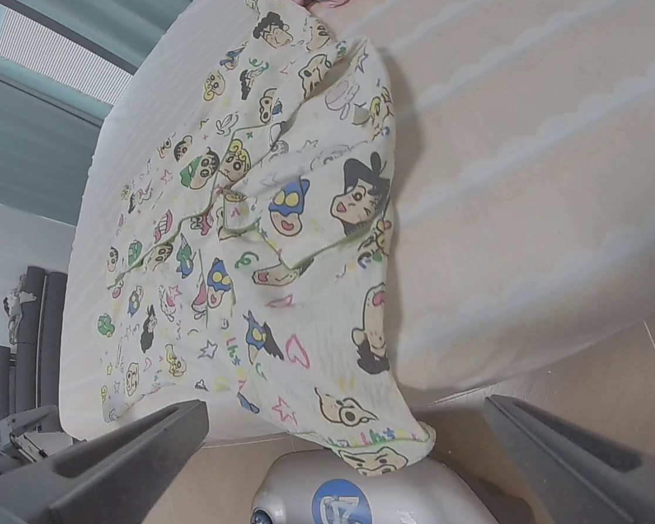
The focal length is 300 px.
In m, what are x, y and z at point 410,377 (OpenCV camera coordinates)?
(0.053, 0.074, 0.185)

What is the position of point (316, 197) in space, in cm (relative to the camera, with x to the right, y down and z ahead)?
(-0.8, -4.6, 21.2)

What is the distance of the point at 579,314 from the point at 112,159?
3.740 feet

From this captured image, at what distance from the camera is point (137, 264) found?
17.03 inches

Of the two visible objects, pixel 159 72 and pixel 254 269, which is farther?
pixel 159 72

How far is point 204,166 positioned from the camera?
1.143 ft

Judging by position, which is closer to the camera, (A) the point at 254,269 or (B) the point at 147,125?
(A) the point at 254,269

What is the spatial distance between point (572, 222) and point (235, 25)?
0.64 metres

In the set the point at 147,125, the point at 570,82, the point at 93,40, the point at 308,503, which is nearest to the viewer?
the point at 570,82

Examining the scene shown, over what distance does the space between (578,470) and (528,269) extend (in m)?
0.12

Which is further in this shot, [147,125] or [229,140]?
[147,125]

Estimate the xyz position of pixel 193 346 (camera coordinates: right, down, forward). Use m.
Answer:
(-0.137, 0.086, 0.292)

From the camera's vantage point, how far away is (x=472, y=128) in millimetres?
178

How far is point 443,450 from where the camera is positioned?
0.50 meters

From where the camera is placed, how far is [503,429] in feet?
0.24

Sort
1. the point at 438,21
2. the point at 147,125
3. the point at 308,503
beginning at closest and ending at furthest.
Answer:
the point at 438,21 < the point at 308,503 < the point at 147,125

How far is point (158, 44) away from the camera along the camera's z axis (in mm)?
999

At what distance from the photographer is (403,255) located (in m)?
0.19

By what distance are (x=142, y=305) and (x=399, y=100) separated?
1.394ft

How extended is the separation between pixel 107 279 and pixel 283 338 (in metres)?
0.52

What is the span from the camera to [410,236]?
19.2cm

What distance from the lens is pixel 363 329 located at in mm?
176

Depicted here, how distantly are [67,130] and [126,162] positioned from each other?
148.6 cm
